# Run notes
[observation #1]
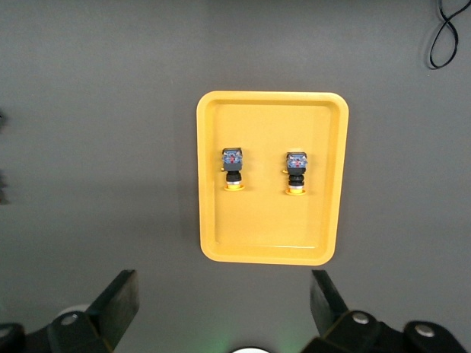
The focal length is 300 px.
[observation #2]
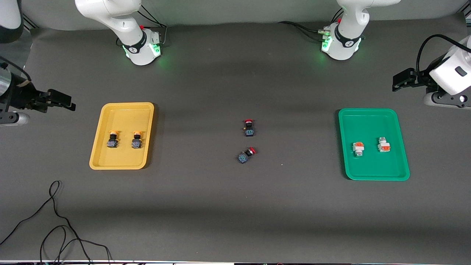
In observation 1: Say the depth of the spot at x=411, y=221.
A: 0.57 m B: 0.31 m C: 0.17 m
A
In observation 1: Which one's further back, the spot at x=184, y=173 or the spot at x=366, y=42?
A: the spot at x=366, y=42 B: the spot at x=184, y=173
B
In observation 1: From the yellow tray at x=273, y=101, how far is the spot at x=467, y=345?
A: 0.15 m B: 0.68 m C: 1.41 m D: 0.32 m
B
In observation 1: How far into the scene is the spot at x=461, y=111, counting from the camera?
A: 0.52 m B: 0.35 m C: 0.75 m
A
